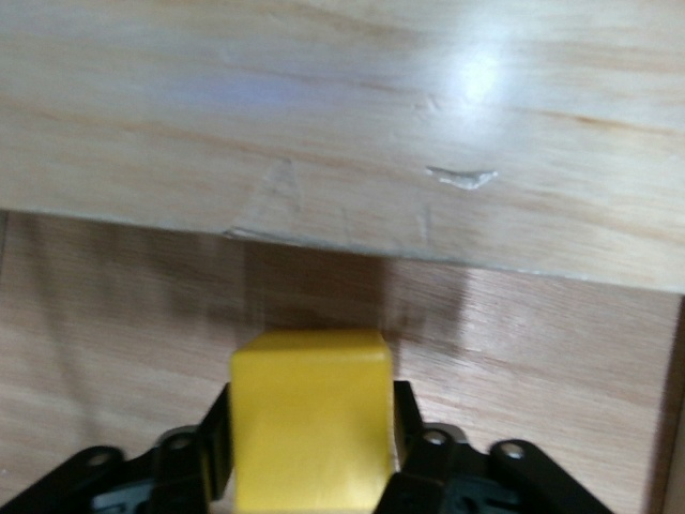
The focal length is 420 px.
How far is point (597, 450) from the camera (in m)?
0.174
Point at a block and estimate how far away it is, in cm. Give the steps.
Pixel: (310, 423)
Edges: (231, 424), (394, 418)
Size in the image = sqrt((394 - 231)**2 + (424 - 418)**2) = 163 px
Real size ~ 4.8 cm
Depth = focal length * real size / size in the image = 420 * 4.8 / 163 = 12.4 cm
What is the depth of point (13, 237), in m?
0.183
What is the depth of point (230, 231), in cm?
9.3
